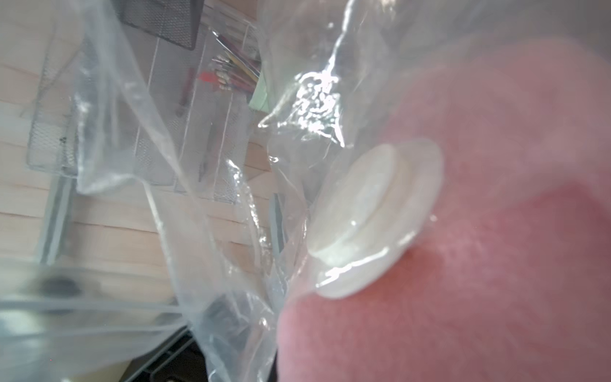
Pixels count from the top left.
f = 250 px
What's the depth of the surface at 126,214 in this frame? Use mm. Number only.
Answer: 520
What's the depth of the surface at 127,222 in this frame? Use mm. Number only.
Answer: 522
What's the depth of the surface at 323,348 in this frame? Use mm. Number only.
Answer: 67
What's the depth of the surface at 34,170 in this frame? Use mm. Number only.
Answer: 449
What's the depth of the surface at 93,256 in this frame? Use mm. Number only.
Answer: 506
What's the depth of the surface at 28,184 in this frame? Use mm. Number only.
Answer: 460
